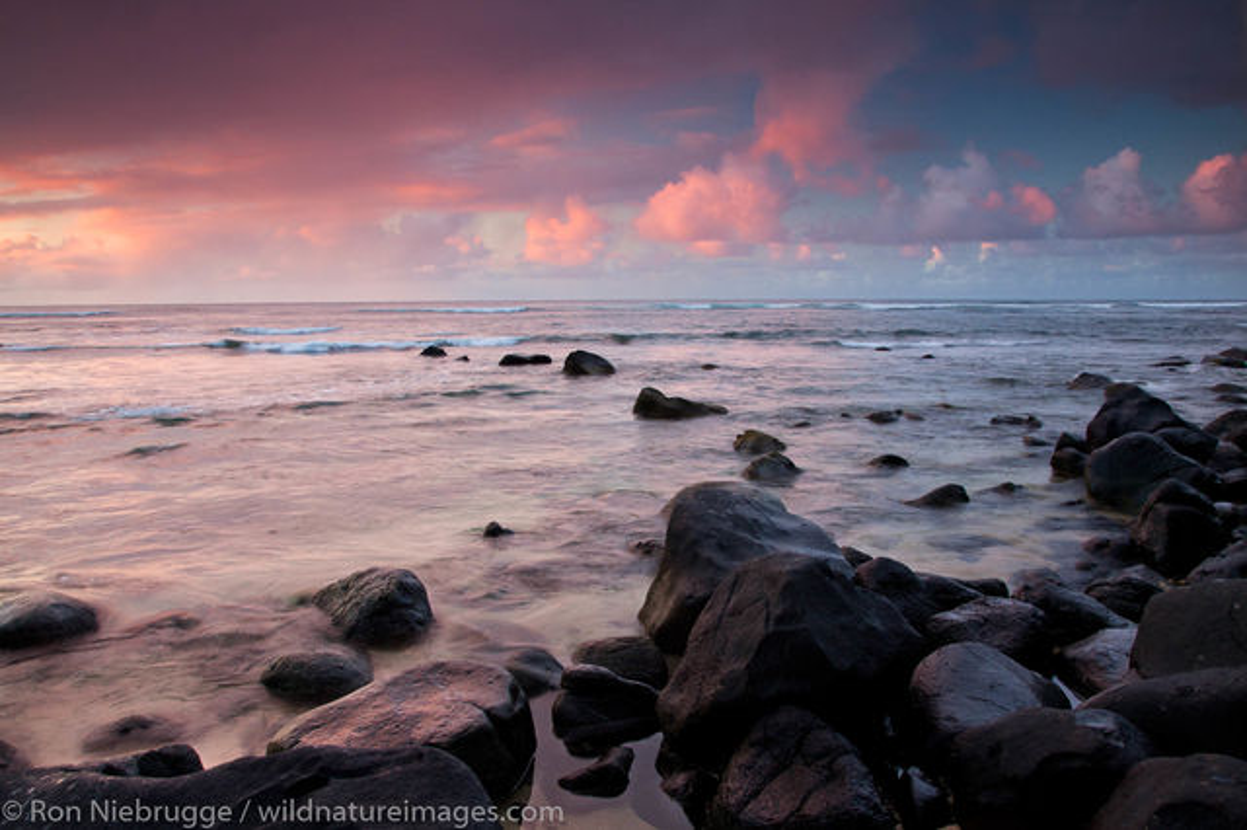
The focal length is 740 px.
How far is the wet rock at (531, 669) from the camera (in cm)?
351.6
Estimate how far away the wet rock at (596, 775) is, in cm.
273.2
